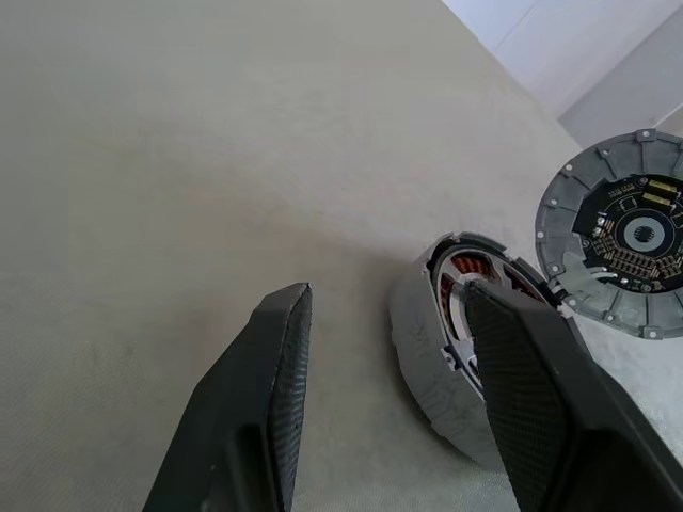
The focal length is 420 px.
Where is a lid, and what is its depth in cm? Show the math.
Pixel: (610, 210)
Opposite edges: (609, 139), (609, 324)
Apparent span = 324 − 139 = 185 px
Physical span ≈ 7.8 cm
Distance = focal length × physical span / apparent span = 420 × 7.8 / 185 = 17.7 cm
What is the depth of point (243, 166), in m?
0.180
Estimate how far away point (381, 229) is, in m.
0.207
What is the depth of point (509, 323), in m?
0.077
